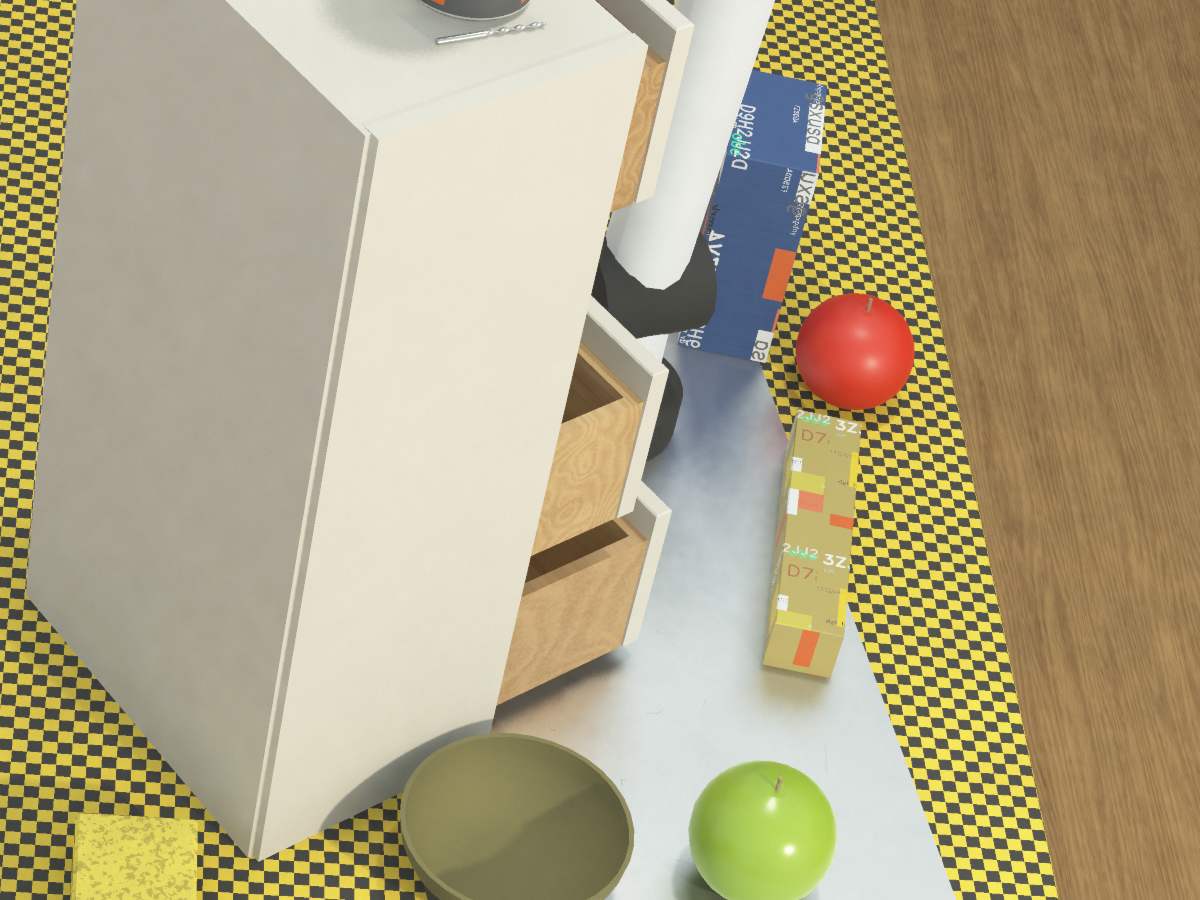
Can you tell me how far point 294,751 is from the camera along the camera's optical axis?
1.836 meters

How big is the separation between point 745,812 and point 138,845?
1.100 feet

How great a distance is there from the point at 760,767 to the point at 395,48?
1.702 feet

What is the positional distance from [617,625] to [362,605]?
275 millimetres

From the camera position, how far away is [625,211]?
2061 millimetres

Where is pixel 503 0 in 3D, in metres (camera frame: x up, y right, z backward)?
(0.214, -0.046, -1.609)

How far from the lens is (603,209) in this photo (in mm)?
1693

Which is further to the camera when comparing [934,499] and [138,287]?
[934,499]

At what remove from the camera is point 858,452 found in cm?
216.6

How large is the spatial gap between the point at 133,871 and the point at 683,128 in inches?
21.34

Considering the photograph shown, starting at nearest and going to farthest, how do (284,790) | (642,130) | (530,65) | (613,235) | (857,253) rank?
(530,65), (642,130), (284,790), (613,235), (857,253)

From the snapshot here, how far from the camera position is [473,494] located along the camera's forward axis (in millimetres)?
1786

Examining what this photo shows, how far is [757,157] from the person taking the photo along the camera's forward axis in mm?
2160

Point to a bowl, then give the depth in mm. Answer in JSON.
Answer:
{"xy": [515, 822], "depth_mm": 1935}

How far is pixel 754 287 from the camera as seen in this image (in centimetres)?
222.9

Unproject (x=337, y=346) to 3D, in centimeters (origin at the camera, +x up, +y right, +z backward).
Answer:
(5.0, -12.7, -162.9)

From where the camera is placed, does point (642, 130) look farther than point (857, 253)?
No

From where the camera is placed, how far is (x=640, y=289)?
2089mm
